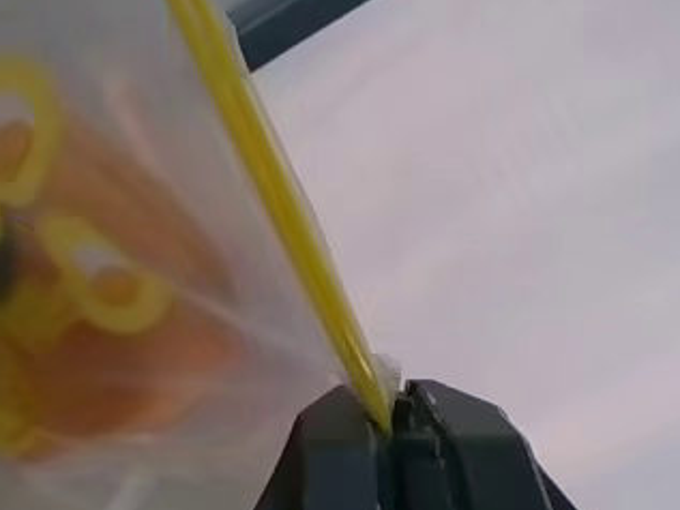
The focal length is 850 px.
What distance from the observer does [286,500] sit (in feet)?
0.229

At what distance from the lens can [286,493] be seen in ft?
0.231

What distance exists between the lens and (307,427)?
0.077 metres

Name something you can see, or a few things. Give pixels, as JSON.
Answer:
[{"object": "orange snacks", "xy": [28, 298]}]

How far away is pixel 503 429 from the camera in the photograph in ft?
0.250

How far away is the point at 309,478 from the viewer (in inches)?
2.72

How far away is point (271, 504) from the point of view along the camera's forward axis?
0.070 meters
